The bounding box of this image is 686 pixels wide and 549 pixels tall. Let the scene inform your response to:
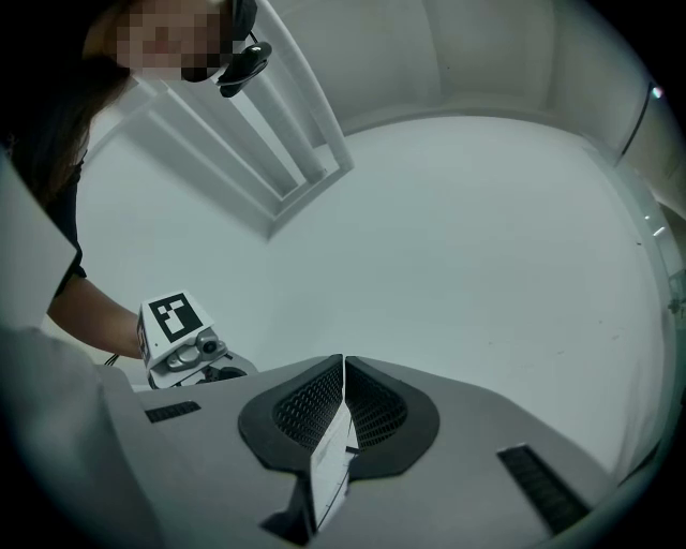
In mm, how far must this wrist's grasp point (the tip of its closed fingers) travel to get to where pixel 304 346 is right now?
550

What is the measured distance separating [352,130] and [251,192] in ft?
4.06

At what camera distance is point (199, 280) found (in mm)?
538

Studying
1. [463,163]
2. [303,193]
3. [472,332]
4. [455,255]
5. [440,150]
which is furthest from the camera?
[303,193]

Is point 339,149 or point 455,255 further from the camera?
point 339,149

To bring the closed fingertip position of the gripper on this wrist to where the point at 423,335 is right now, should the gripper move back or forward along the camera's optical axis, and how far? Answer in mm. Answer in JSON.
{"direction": "forward", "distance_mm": 336}

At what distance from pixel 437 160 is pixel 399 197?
32.2cm

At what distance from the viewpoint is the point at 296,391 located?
6.4 cm

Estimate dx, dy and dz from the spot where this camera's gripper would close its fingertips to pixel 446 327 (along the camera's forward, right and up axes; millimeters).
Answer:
(317, 311, -106)

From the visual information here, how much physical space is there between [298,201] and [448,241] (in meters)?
0.86

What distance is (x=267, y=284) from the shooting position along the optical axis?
788mm

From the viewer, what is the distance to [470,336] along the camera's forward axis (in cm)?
38.6

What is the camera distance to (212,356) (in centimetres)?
15.2

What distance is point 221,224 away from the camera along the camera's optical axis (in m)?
0.65

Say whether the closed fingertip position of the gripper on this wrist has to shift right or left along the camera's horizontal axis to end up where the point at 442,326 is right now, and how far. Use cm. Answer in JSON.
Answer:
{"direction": "right", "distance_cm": 30.0}

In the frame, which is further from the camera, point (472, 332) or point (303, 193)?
point (303, 193)

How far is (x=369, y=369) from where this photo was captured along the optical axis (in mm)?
85

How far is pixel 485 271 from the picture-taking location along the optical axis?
424mm

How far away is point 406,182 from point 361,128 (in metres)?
1.17

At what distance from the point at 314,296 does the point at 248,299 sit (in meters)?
0.40

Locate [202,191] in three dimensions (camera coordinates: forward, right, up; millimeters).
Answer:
(543, -639, 373)

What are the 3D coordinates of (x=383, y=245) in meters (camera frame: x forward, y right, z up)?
(0.605, 0.149, 0.112)

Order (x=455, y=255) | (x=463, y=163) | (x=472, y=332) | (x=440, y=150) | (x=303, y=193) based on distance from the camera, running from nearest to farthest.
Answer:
(x=472, y=332) → (x=455, y=255) → (x=463, y=163) → (x=440, y=150) → (x=303, y=193)

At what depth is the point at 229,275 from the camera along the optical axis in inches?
26.74

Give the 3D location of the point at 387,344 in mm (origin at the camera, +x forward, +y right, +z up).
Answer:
(478, 136, -222)

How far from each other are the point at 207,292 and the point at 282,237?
477mm

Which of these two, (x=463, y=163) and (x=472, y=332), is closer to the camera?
(x=472, y=332)
